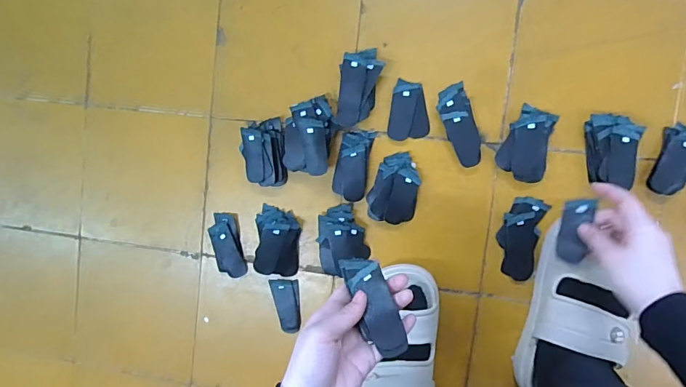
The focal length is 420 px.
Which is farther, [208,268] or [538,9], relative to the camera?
[208,268]

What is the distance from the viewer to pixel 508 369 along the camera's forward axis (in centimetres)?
55.1

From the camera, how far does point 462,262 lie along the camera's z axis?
558 mm

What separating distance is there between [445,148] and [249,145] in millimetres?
261

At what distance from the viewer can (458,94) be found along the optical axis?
529mm

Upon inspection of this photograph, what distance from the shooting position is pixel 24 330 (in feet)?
2.11

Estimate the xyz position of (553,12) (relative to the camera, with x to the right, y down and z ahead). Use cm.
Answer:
(25.9, -22.3, 51.4)

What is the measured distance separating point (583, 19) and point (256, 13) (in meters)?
0.41

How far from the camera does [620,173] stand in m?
0.49

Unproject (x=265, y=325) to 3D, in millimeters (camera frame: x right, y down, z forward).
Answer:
(-111, 189, 597)

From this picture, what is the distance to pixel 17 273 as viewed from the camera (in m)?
0.65

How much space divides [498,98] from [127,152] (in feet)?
1.70

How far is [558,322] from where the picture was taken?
18.36 inches

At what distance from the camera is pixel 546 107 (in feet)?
1.73

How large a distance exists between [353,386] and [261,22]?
46.5 cm

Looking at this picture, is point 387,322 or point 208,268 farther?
point 208,268

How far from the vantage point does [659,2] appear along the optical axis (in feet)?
1.64

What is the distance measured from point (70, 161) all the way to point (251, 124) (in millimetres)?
279

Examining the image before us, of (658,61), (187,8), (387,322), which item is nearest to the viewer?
(387,322)

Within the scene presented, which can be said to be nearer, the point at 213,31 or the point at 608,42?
the point at 608,42

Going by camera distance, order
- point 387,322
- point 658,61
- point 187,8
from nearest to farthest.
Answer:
point 387,322 < point 658,61 < point 187,8

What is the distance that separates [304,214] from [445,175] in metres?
0.20

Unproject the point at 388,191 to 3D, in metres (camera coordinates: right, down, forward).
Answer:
(0.059, -0.002, 0.545)
